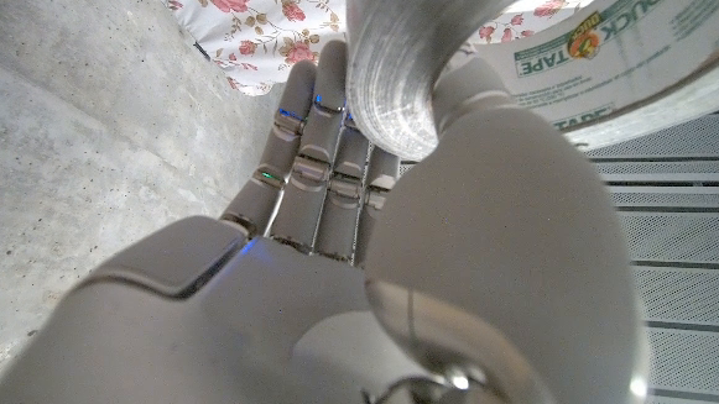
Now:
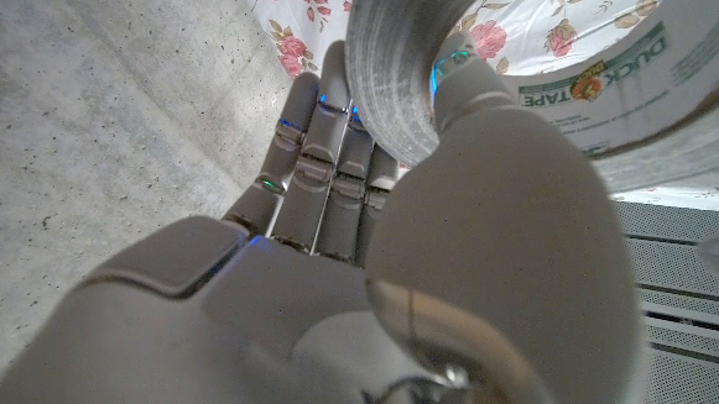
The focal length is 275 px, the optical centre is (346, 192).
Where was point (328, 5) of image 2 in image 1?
out of view
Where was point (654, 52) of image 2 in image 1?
moved
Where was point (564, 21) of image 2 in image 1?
out of view
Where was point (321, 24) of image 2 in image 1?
out of view
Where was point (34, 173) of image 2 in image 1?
out of view
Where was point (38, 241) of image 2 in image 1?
out of view
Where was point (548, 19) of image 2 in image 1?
out of view
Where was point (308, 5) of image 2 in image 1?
out of view
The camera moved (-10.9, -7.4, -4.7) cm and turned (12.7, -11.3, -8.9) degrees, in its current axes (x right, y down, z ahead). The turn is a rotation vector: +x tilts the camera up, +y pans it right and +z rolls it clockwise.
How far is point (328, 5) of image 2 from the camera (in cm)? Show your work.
Match in image 1: out of view, so can't triangulate
Depth ≈ 46.1 cm
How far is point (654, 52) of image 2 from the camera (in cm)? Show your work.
Match in image 1: it moved, so can't triangulate
Depth ≈ 9.3 cm
